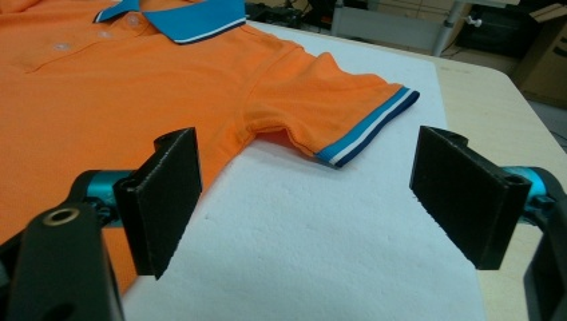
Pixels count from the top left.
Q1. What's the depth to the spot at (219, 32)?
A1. about 34.7 cm

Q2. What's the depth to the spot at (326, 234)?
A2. about 15.2 cm

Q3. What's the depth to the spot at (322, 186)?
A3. about 17.9 cm

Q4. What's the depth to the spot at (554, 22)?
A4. about 132.9 cm

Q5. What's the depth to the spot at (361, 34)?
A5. about 154.6 cm

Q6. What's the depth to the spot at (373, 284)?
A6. about 13.4 cm

